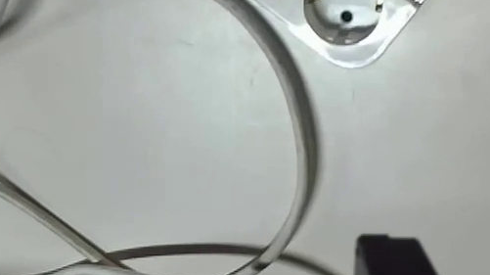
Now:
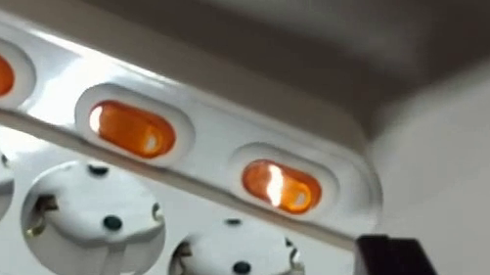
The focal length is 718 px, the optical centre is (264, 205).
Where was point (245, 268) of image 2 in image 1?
[348, 17]
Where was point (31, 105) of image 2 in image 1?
out of view
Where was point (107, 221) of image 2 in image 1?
out of view
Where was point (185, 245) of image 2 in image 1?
out of view
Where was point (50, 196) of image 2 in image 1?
out of view
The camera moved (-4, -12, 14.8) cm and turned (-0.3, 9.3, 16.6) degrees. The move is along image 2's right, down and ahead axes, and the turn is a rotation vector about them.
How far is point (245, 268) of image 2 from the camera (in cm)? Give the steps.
Match in image 1: (348, 17)
Lens distortion: small
With the camera's turn undone = (348, 17) rotated by (0.3, -9.3, -16.6) degrees = (175, 14)
Parallax in y = 14 - 268 = -254 px
Pixels from centre = 14 - 205 = -191 px
Depth = (focal length × move down - pixels from centre × move ahead) / parallax = (718 × (-12) - (-191) × 14.8) / (-254) = (-8616 - (-2826.8)) / (-254) = -5789.2 / (-254) = 22.8 cm
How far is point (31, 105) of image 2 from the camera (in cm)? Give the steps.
Match in image 1: out of view, so can't triangulate
Depth ≈ 18.2 cm
